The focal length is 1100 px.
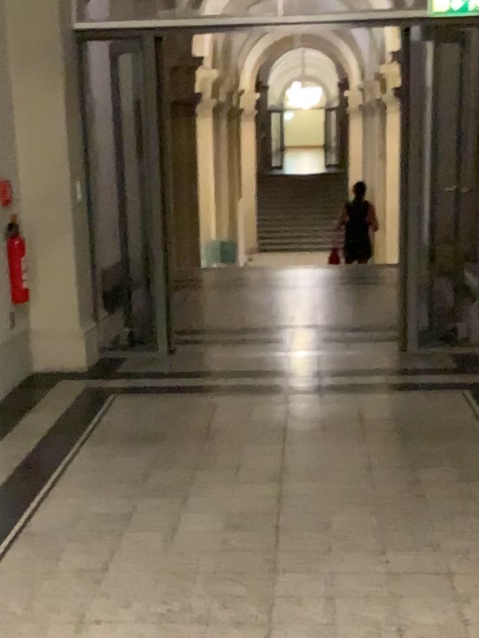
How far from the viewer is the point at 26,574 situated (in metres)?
3.78

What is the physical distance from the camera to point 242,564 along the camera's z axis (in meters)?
3.84

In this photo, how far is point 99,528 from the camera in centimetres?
420

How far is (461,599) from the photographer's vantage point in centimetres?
349
